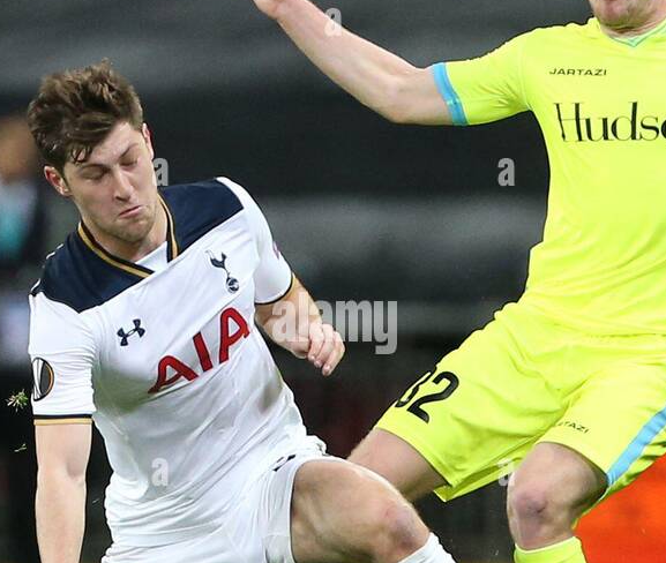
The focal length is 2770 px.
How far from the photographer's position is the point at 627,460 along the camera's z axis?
7117 millimetres

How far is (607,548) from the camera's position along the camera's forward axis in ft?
43.6

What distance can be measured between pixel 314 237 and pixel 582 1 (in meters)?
2.67

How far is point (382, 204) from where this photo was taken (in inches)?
683

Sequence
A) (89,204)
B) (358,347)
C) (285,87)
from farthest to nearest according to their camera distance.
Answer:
(285,87)
(358,347)
(89,204)

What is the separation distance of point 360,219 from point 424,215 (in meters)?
0.39

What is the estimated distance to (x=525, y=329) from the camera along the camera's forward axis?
24.7 ft

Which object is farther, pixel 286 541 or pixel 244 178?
pixel 244 178

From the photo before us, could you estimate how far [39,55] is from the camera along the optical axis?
61.4 feet

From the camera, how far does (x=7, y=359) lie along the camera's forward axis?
46.7 feet

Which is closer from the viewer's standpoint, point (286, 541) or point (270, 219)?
point (286, 541)

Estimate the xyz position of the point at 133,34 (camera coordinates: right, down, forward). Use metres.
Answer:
(-1.35, -1.68, 18.82)

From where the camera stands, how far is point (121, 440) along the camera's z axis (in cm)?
745

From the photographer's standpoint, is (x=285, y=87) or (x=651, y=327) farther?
(x=285, y=87)

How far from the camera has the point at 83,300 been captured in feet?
23.1

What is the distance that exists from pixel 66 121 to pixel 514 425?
1.54 meters

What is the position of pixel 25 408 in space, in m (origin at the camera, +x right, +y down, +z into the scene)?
(-1.55, 0.64, 13.96)

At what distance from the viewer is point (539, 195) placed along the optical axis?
56.5 feet

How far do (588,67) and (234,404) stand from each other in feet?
4.32

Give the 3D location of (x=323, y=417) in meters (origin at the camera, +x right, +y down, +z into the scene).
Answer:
(-0.05, 0.75, 15.36)

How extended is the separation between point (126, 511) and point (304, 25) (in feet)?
4.60

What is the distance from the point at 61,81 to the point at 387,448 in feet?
4.60

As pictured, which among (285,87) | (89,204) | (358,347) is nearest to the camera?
(89,204)
